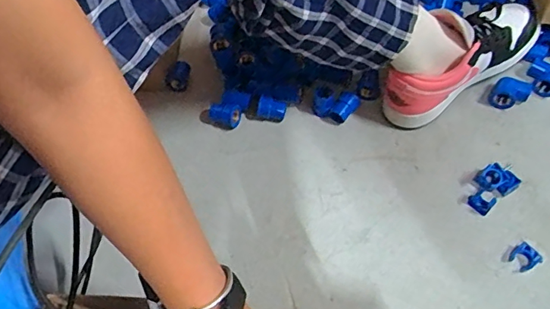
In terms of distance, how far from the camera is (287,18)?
49.4 cm

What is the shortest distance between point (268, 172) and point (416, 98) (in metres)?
0.214

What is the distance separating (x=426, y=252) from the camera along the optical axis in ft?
1.855

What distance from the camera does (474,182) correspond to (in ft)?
1.965

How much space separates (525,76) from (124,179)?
0.619m

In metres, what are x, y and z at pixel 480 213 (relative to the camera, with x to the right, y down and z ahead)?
(0.255, 0.073, 0.588)

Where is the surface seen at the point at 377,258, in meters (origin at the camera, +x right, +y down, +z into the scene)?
(0.121, 0.123, 0.560)

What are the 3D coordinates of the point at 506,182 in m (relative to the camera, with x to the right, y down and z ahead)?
(0.284, 0.035, 0.582)

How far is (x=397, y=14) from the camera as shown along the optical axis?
21.03 inches

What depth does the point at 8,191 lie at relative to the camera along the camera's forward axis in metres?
0.370

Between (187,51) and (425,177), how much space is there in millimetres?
409

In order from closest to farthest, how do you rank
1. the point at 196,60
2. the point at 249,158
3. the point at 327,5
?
the point at 327,5, the point at 249,158, the point at 196,60

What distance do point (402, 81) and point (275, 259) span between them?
0.895ft

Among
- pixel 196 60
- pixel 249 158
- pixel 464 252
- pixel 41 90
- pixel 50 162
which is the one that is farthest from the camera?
pixel 196 60

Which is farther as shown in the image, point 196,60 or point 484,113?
point 196,60

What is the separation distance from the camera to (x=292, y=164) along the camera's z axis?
0.634 m

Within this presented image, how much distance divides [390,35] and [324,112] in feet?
0.510

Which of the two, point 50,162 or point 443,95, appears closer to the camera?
point 50,162

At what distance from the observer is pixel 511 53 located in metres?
0.650

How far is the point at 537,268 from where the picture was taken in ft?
1.780

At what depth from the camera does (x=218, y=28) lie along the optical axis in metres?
0.715

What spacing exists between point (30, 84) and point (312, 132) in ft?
1.506

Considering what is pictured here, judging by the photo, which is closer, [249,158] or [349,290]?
[349,290]
